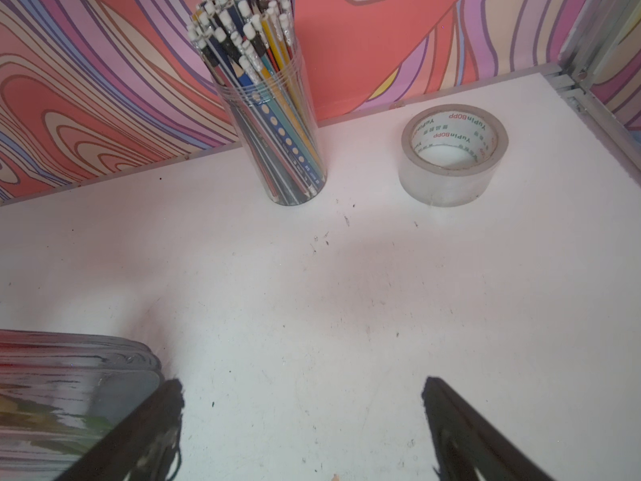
Determine whether the tape roll near <453, 153> is located at a distance greater than 65 centimetres from the camera. (Y/N) Answer: N.
Determine whether the pencil cup near <266, 125> is located at a distance greater than 10 centimetres from the camera. (Y/N) Answer: Y.
Determine whether the ribbed vase near <37, 395> is located at a distance greater than 7.1 centimetres from the camera. (Y/N) Answer: Y.
Determine whether point <512, 136> is located at a distance greater than 10 centimetres from the camera. (Y/N) Answer: Y.
